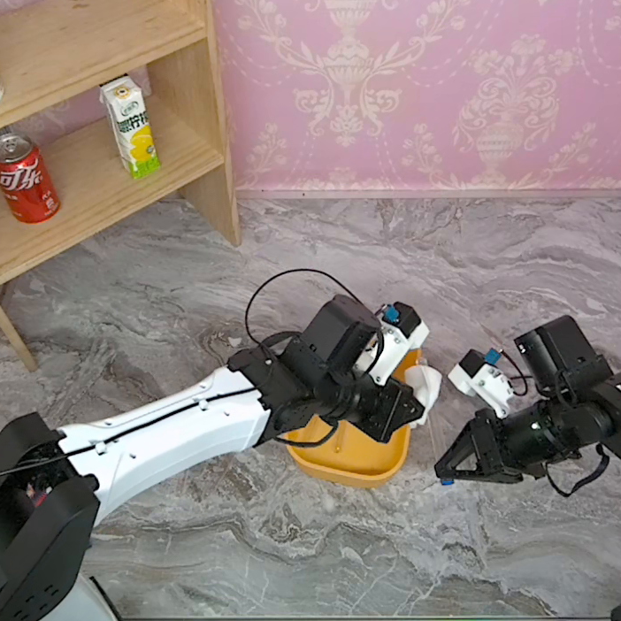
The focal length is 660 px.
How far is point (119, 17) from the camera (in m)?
0.84
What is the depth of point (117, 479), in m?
0.47
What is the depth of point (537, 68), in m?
1.05
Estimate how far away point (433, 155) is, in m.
1.20
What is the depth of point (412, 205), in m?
1.22
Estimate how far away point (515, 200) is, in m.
1.22
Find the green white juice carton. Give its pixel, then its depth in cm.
(124, 101), 86.5 cm
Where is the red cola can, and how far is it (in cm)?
(30, 188), 84.7 cm
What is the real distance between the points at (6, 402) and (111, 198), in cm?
34.3
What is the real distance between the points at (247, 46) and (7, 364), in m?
0.62
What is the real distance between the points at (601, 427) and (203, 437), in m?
0.35
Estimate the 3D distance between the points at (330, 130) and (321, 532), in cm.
65.2
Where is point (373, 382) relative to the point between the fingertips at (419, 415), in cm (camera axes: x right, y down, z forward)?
-6.3, -5.4, -7.5
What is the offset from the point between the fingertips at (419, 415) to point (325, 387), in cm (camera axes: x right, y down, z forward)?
-11.8, -5.8, -12.6
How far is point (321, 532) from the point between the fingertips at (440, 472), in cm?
19.5
